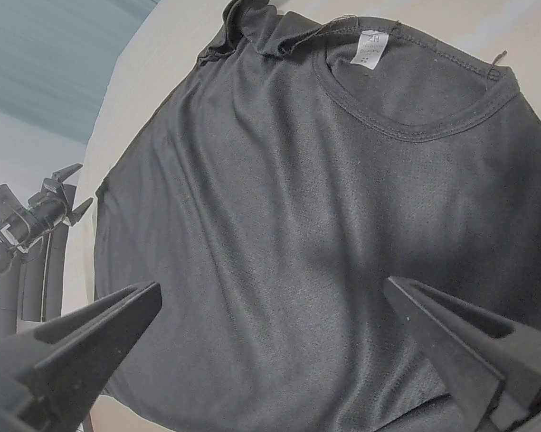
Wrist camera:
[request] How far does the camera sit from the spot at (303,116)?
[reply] 17.7cm
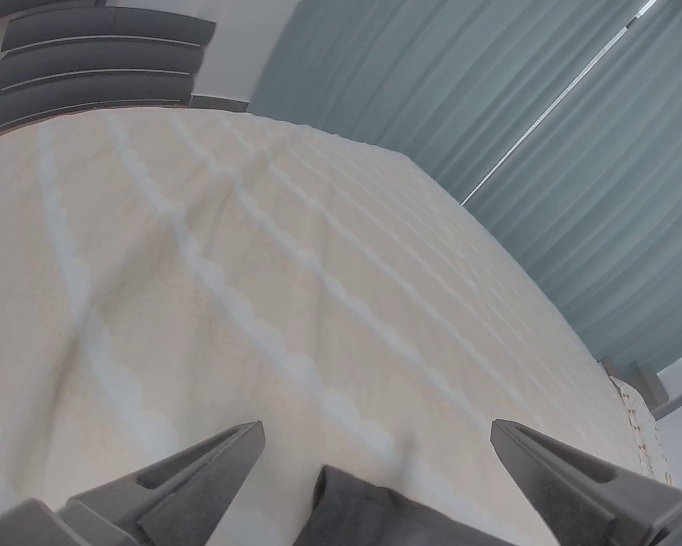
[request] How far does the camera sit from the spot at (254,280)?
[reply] 16.3cm
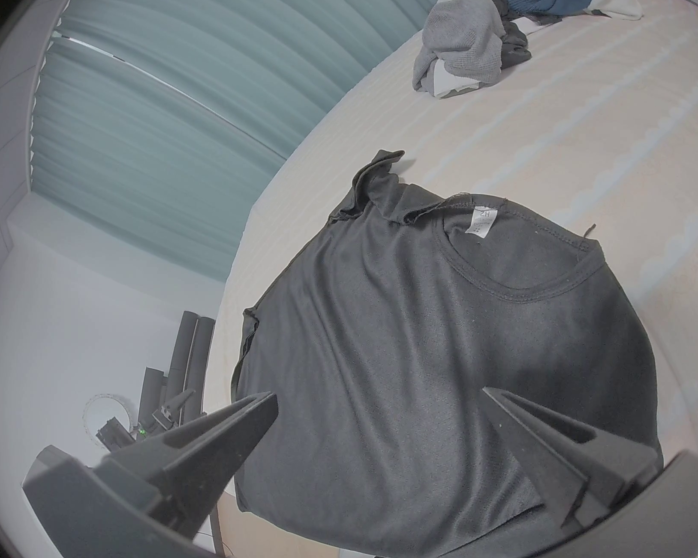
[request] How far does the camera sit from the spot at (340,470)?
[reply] 17.8cm
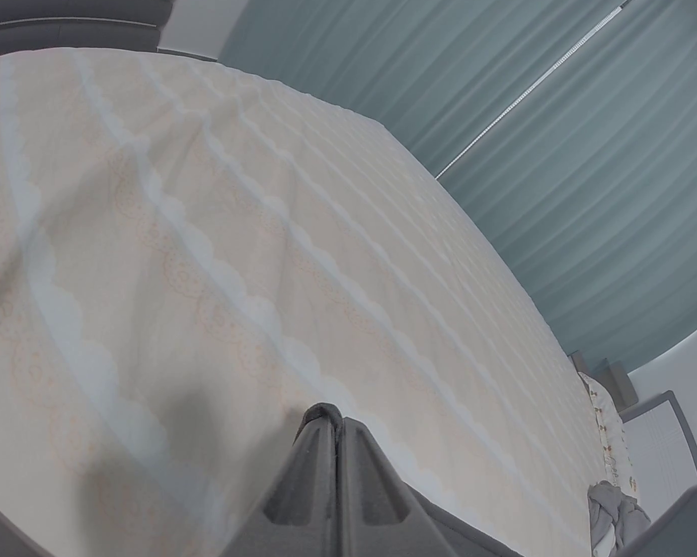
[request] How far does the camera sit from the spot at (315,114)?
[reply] 43.9cm
